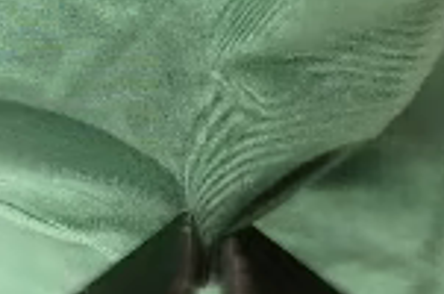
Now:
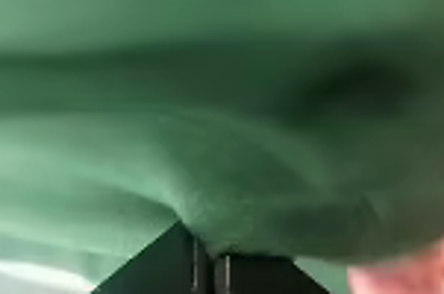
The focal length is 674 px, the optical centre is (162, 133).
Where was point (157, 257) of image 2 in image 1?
on the gripper
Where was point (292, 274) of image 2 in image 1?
on the gripper
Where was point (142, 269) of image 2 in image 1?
on the gripper
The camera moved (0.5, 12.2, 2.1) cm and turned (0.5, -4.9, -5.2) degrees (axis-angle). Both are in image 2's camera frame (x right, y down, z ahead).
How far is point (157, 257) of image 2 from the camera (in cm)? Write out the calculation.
In image 1: it moves with the camera, so can't triangulate
Depth ≈ 13.5 cm
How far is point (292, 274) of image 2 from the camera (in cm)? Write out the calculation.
In image 1: it moves with the camera, so can't triangulate
Depth ≈ 12.5 cm
